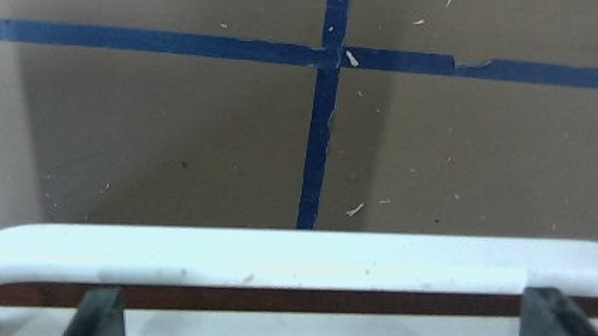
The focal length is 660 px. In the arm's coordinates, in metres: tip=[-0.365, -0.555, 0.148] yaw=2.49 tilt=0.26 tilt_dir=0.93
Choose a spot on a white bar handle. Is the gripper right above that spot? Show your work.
White bar handle: at (306, 254)
Going straight down, the gripper lands at: (306, 69)
Gap right in the picture ≈ -0.004 m
Gap up in the picture ≈ 0.018 m (measured parallel to the ground, though from here the point appears below the landing spot)
Picture right, in the arm's axes = (cos(yaw), sin(yaw)) = (cos(2.49), sin(2.49)) = (-0.795, 0.606)
Picture up, in the arm's axes = (-sin(yaw), cos(yaw)) = (-0.606, -0.795)
Move = gap right × picture right + gap up × picture up = -0.004 × (-0.795, 0.606) + 0.018 × (-0.606, -0.795) = (-0.008, -0.017) m
Target = tip + move = (-0.365, -0.555) + (-0.008, -0.017) = (-0.373, -0.572) m
Distance to move = √((-0.008)² + (-0.017)²) = 0.019 m
Lined up (within 0.02 m)? 0.019 < 0.02, so yes
